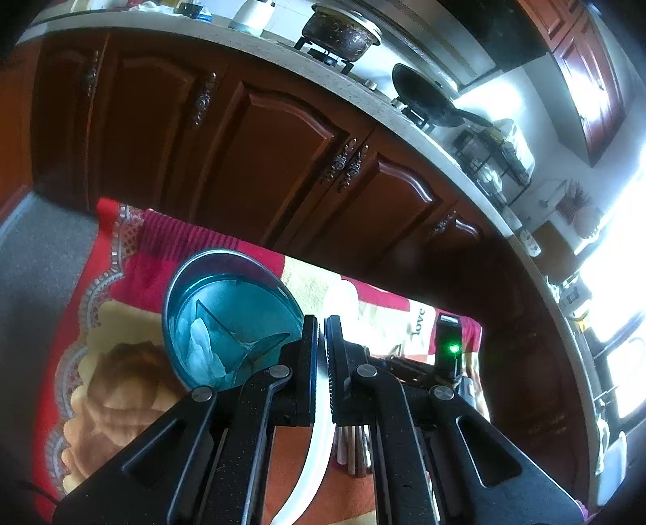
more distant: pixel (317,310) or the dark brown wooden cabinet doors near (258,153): the dark brown wooden cabinet doors near (258,153)
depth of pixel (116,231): 249mm
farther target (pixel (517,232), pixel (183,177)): pixel (517,232)
